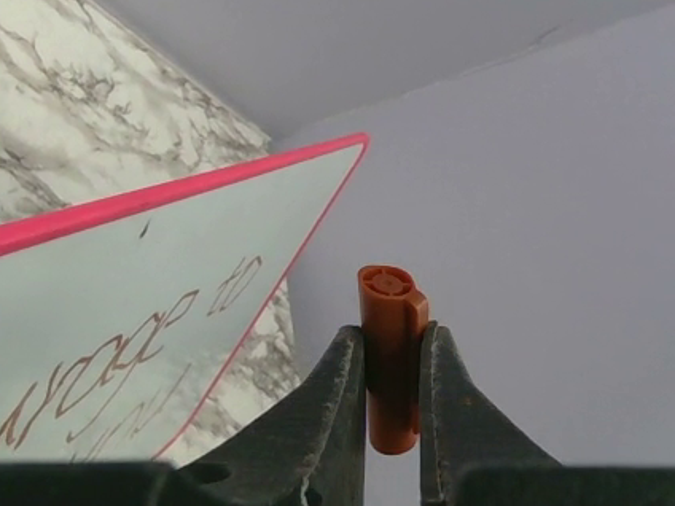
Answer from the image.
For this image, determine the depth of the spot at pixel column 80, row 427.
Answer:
313 millimetres
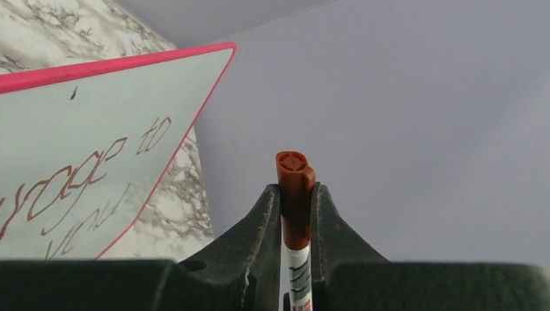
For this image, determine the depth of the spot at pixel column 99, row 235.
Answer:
418 millimetres
